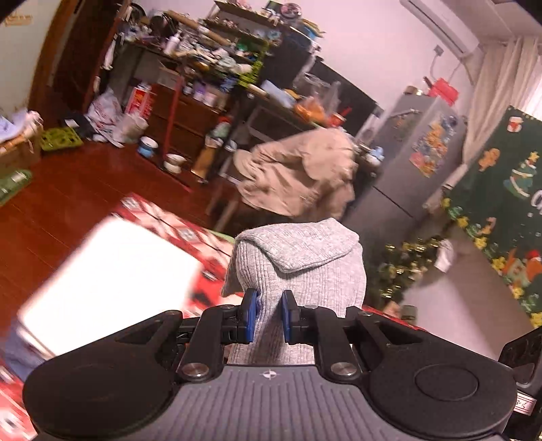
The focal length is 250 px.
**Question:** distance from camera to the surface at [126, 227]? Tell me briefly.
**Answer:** 287 mm from the camera.

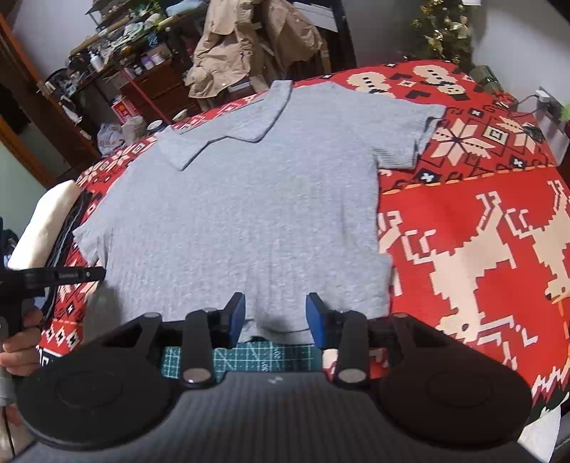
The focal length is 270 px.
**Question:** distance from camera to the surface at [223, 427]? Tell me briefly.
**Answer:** 41 mm from the camera.

